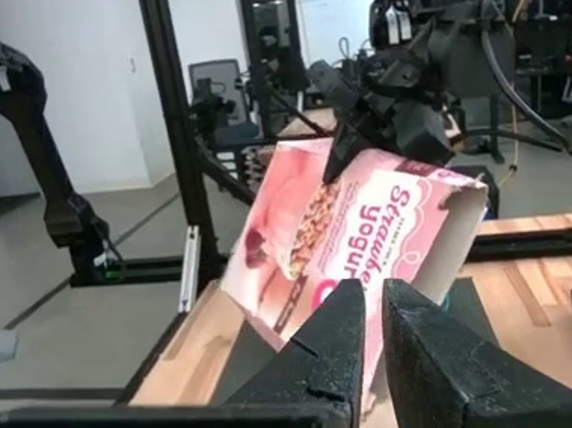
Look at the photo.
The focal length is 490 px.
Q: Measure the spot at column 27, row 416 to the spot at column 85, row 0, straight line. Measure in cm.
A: 472.2cm
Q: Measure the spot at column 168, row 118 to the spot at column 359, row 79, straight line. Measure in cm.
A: 44.4cm
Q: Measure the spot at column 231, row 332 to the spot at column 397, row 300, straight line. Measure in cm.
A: 66.3cm
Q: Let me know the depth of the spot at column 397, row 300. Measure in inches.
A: 3.7in
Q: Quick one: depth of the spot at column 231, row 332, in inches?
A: 28.7in
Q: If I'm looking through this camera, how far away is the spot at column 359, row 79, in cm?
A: 46.8cm
